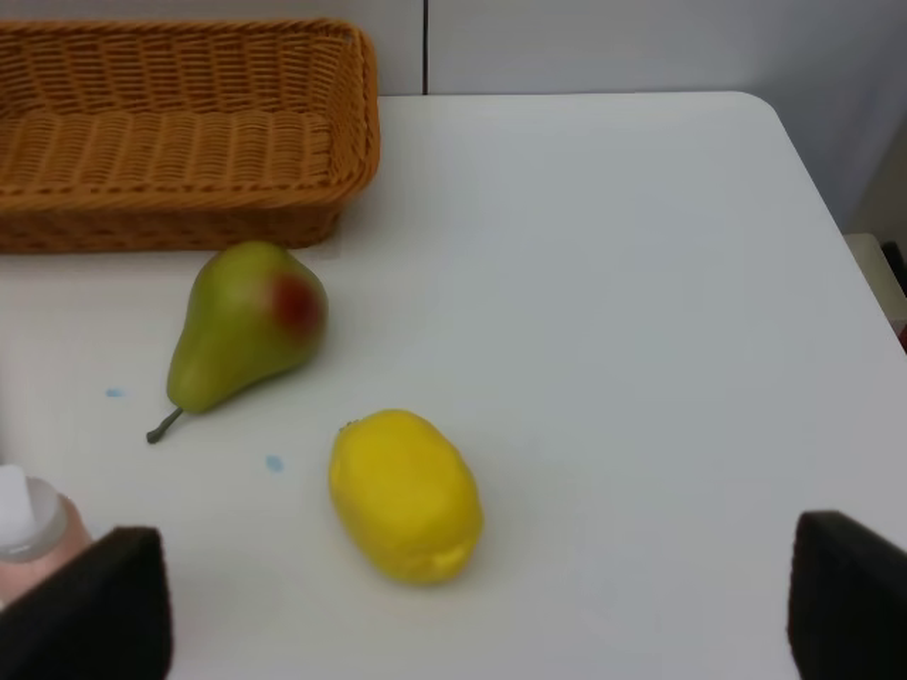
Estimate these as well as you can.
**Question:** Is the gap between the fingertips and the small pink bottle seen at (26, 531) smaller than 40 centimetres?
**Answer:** yes

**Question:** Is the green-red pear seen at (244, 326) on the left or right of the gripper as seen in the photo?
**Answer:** left

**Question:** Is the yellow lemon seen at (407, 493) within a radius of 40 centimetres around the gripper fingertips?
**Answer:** yes

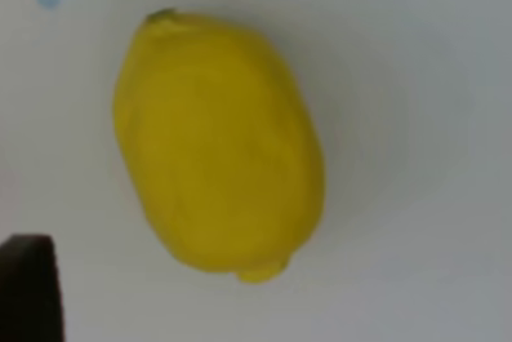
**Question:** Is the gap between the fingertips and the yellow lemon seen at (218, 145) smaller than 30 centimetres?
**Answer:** yes

